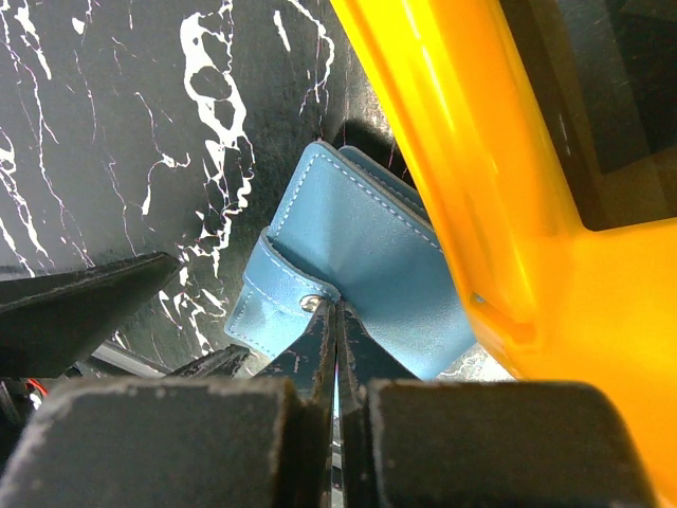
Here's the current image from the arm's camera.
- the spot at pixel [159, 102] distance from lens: 6.3in
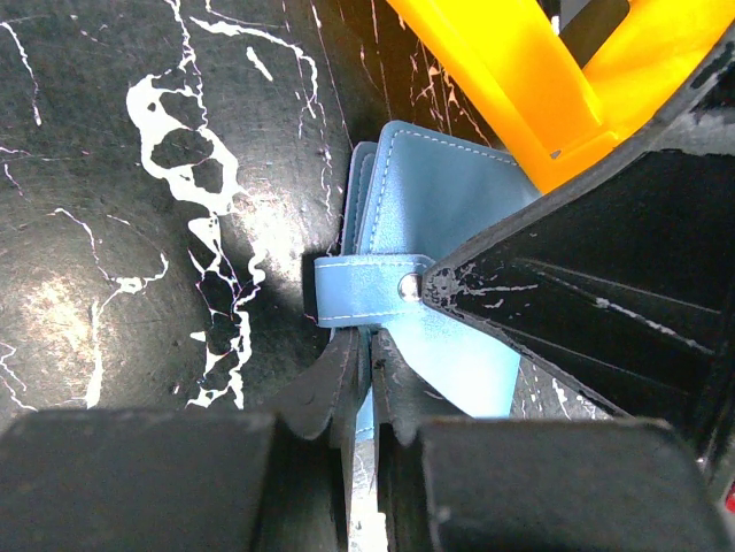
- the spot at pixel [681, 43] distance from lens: 5.6in
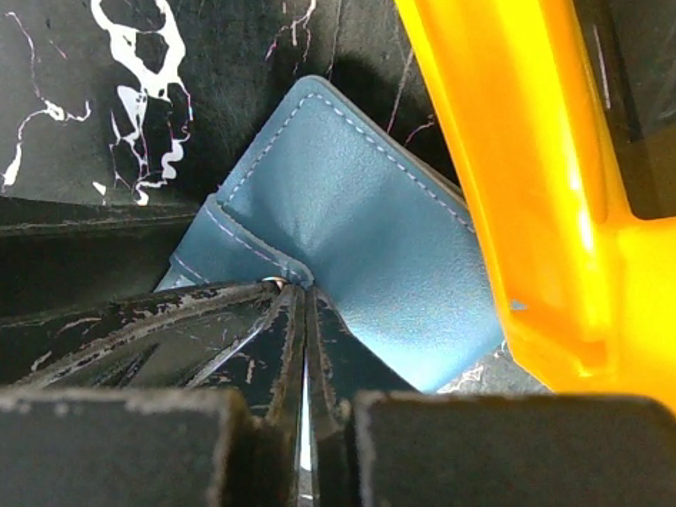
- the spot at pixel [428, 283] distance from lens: 5.3in
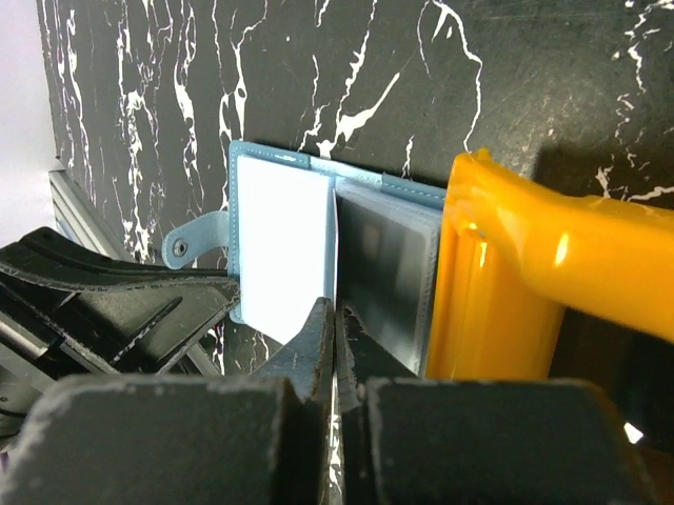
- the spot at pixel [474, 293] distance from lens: 3.5in
